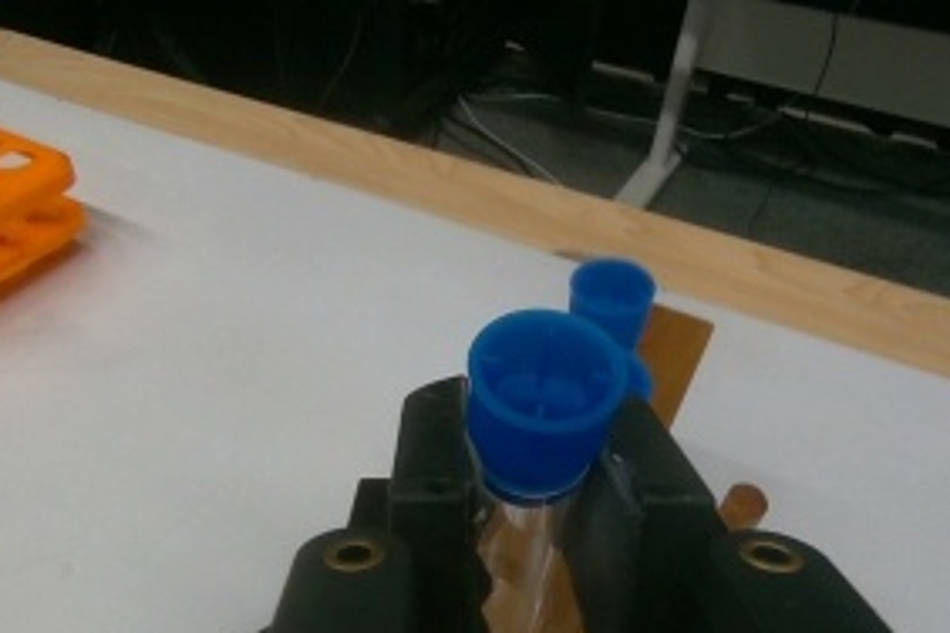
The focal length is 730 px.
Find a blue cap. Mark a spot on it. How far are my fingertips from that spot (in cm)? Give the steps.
Where the fingertips would meet: pixel (504, 459), depth ≈ 11.2 cm
Blue cap: pixel (544, 361), depth ≈ 8.5 cm
Ahead = object depth − fingertip depth = 8.5 − 11.2 = -2.7 cm
Right of the fingertips ≈ 0.2 cm
Down from the fingertips ≈ -1.3 cm
Distance = √(ahead² + right² + down²) = √((-2.7)² + 0.2² + (-1.3)²) = 3.0 cm
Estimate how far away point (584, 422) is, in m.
0.08
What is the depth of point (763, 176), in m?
1.68
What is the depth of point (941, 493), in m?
0.27
